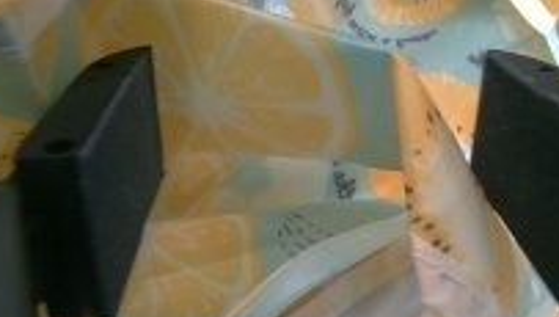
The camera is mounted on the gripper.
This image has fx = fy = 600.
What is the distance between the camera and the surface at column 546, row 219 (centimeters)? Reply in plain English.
The surface at column 546, row 219 lies at roughly 8.7 cm from the camera.
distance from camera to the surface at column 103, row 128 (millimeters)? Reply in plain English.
The depth of the surface at column 103, row 128 is 80 mm.
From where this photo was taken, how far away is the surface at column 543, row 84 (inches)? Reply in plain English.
Along the camera's viewing axis, the surface at column 543, row 84 is 3.6 in out.
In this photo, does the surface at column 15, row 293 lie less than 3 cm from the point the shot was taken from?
No.
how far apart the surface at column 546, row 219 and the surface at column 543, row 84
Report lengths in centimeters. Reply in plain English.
Measured point to point, the surface at column 546, row 219 and the surface at column 543, row 84 are 2.0 cm apart.
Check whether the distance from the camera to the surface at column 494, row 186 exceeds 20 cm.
No.
